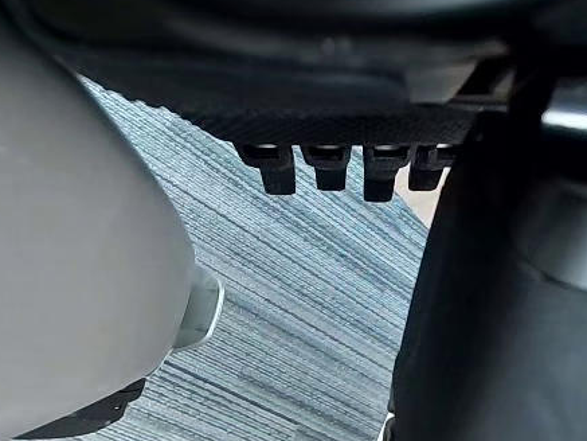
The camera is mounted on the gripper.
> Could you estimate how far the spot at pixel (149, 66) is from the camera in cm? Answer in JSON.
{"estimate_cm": 5.5}
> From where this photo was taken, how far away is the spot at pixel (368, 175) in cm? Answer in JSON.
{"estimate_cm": 13.6}
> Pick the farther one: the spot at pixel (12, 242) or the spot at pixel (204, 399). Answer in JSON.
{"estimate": "spot at pixel (204, 399)"}
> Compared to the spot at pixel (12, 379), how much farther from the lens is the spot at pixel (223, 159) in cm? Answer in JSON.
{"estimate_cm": 46.2}
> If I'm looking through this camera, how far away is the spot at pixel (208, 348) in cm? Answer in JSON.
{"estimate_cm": 48.6}
